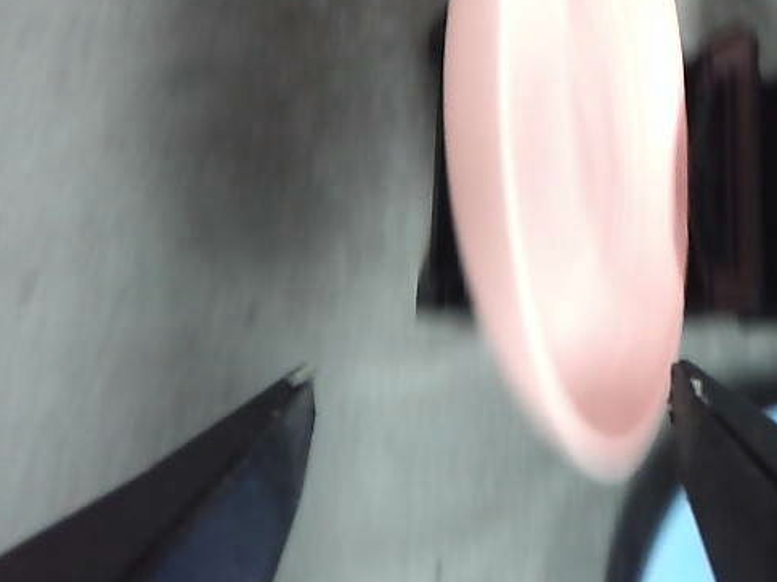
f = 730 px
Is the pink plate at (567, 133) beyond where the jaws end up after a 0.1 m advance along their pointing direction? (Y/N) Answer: Y
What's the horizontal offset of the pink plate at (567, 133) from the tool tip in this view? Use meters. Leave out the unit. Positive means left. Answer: -0.025
